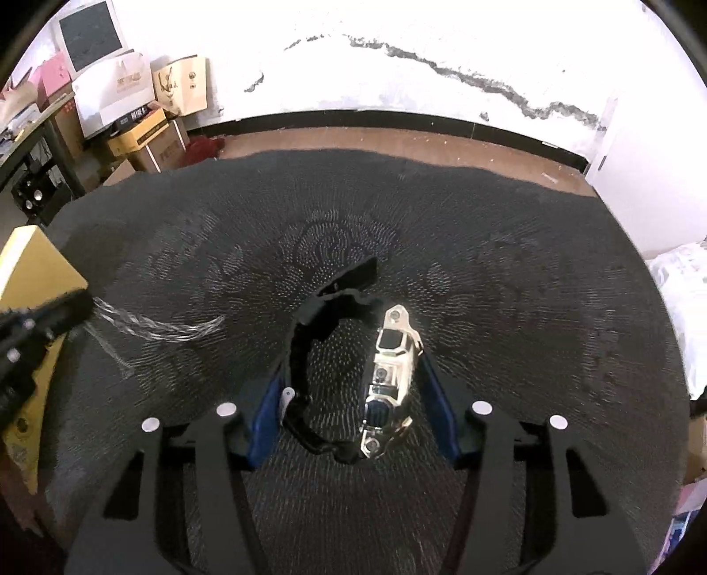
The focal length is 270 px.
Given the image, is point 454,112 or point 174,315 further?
point 454,112

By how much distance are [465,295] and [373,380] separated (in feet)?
0.417

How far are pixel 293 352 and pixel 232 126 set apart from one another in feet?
5.545

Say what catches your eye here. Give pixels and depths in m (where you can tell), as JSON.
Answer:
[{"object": "silver chain necklace", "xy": [159, 326]}, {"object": "black dotted mat", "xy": [508, 288], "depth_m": 0.190}]

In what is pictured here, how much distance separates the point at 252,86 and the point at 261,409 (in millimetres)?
1596

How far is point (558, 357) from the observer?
15.6 cm

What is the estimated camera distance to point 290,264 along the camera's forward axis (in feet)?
0.673

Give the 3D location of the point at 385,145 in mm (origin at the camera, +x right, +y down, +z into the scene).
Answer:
(147, -690, 1165)

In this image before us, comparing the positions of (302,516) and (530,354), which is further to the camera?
(530,354)

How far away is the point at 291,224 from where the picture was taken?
0.753ft

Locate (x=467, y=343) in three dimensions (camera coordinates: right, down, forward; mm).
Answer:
(75, 36, 167)

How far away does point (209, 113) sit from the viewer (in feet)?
3.926

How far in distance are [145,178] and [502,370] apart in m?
0.524

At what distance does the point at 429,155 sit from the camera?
1112 mm

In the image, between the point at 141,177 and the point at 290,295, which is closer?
the point at 290,295

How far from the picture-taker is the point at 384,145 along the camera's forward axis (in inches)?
45.88

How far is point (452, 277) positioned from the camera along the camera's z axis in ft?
0.642

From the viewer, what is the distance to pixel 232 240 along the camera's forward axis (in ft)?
0.730
